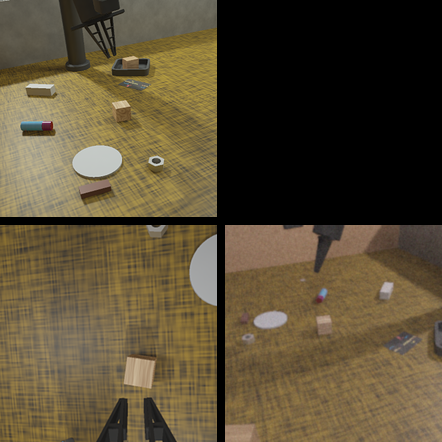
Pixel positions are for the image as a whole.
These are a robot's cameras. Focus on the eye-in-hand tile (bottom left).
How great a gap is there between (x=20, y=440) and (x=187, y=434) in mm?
270

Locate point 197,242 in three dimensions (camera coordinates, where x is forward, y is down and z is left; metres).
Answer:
(0.225, -0.119, -0.117)

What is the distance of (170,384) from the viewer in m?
0.232

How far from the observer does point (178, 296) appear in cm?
23.1

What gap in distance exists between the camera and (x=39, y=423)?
0.979 feet

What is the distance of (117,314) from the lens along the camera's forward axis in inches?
10.20

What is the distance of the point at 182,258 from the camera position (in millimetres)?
231

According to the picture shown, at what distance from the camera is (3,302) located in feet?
1.053

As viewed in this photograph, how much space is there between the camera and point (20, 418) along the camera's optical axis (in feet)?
1.015

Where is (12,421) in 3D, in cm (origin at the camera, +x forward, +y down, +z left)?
(31.4, 14.6, 15.4)

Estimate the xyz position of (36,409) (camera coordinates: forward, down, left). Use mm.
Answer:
(300, 122, 112)

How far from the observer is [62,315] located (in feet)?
0.942

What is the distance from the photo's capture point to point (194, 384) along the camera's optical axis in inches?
8.71
